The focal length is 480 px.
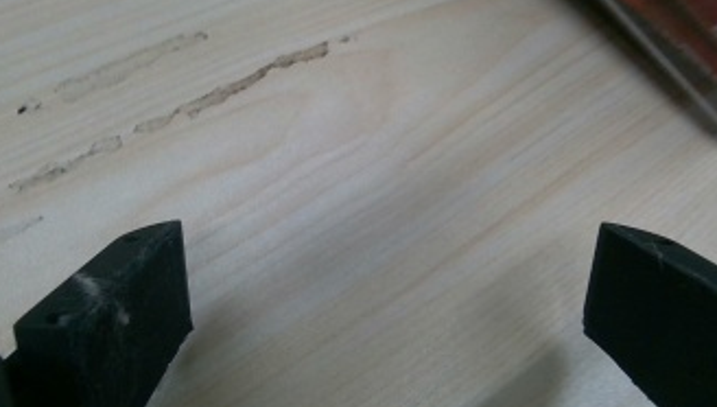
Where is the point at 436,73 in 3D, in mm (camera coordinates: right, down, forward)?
(23, -38, 142)

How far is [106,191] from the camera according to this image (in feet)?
0.387

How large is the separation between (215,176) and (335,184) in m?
0.031

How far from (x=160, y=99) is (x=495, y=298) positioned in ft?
0.340

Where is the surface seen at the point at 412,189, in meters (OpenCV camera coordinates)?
(0.014, -0.004, 0.123)

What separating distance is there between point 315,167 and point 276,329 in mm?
43

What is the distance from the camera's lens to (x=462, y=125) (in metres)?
0.133

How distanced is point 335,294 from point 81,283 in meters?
0.056

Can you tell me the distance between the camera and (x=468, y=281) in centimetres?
11.2

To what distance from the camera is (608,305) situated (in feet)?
0.281

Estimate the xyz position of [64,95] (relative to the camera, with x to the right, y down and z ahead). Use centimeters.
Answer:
(-8.3, -3.1, 13.2)

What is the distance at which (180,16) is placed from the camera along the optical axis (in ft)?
0.485

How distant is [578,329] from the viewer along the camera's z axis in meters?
0.108

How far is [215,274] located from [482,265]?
0.063m

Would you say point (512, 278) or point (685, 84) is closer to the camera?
point (512, 278)

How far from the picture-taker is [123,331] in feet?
0.219

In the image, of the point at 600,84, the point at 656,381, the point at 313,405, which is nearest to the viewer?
the point at 656,381

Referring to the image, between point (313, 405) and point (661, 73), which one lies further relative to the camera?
point (661, 73)

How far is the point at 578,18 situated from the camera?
6.15 inches

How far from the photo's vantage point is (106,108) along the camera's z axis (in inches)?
5.11

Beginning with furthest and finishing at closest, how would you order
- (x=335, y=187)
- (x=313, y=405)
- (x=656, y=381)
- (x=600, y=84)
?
(x=600, y=84)
(x=335, y=187)
(x=313, y=405)
(x=656, y=381)

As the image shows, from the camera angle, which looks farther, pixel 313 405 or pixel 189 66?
pixel 189 66

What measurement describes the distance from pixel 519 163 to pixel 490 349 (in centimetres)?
5.1
